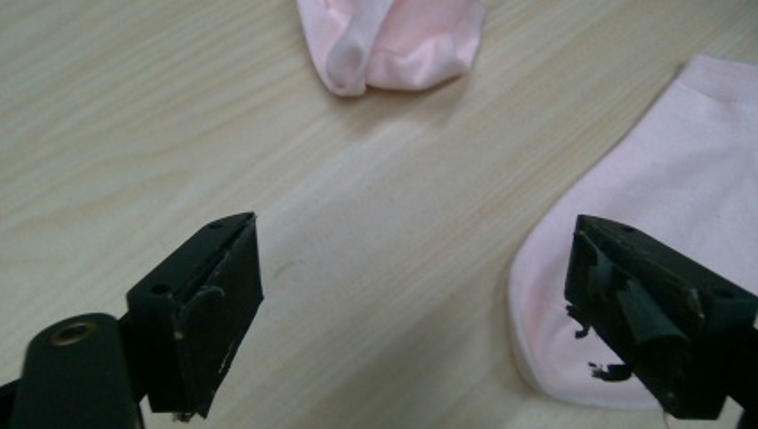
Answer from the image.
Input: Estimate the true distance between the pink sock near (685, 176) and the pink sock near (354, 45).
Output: Roughly 14.7 centimeters
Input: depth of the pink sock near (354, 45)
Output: Roughly 15.0 centimeters
